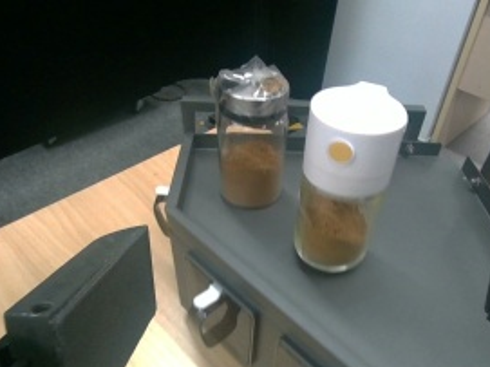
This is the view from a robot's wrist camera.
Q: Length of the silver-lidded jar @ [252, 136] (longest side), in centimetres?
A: That's around 12.6 cm.
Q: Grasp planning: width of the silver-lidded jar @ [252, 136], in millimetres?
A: Approximately 61 mm.
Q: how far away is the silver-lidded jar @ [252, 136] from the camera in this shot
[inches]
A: That's 13.0 in.
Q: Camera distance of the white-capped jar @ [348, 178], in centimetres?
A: 26.6 cm or so.
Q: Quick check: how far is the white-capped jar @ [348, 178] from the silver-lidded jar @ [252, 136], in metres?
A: Close to 0.104 m.
